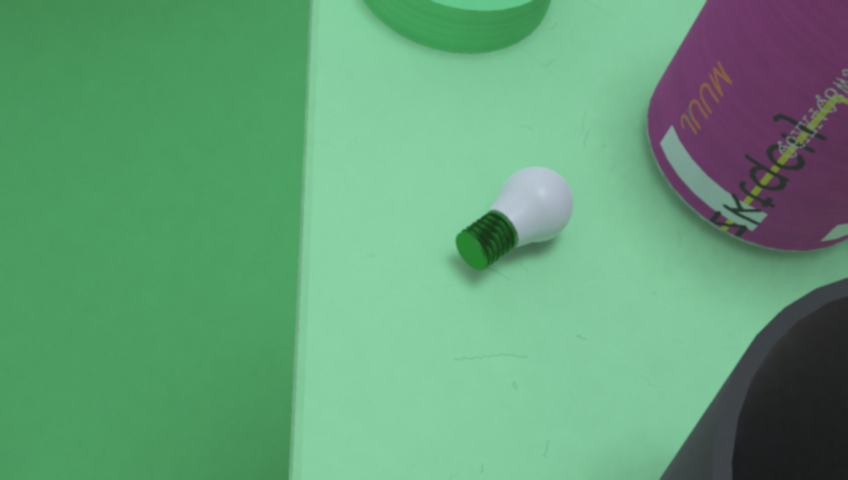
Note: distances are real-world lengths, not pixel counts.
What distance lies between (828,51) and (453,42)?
0.373ft

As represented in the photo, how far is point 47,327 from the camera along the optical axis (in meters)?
1.101

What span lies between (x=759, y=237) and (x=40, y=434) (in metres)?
0.952

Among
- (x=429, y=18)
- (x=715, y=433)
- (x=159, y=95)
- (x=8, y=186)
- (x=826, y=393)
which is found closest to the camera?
(x=715, y=433)

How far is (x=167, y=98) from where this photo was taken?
1291mm

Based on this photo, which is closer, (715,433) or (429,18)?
(715,433)

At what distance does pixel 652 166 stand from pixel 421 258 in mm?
80

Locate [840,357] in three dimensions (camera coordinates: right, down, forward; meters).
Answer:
(0.079, 0.022, 0.179)

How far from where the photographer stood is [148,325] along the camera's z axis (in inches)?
44.21

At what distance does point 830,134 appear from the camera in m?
0.228

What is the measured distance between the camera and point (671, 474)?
0.170 meters

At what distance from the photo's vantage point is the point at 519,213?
0.247 meters

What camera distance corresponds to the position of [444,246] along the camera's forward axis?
0.258 metres

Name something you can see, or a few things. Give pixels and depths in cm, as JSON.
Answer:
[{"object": "bulb", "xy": [518, 217], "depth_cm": 24.6}]

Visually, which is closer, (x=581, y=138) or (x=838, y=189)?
(x=838, y=189)

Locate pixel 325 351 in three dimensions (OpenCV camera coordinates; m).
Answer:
(-0.025, 0.028, 0.237)

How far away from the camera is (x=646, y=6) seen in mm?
318

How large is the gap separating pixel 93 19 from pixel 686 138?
4.053 feet
